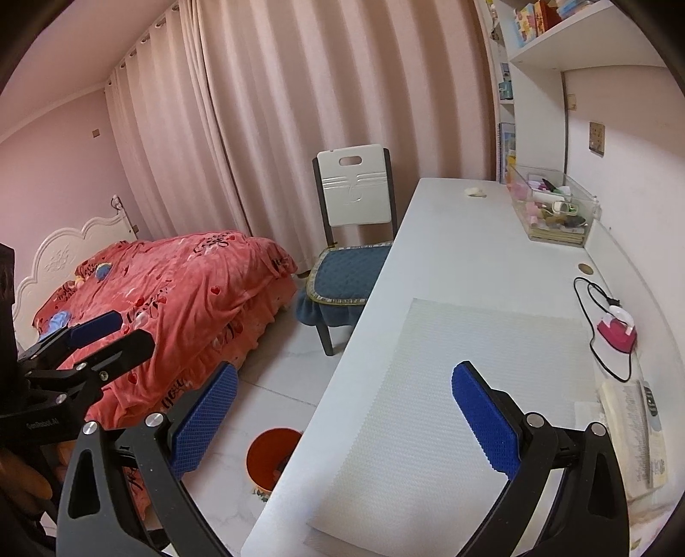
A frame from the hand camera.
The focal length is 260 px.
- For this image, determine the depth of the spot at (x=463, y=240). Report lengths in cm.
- ~61.9 centimeters
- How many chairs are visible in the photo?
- One chair
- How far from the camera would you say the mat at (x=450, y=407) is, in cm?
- ~30.1 centimeters
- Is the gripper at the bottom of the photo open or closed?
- The gripper is open.
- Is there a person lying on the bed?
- No, there is no person lying on the bed.
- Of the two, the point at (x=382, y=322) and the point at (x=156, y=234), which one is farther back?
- the point at (x=156, y=234)
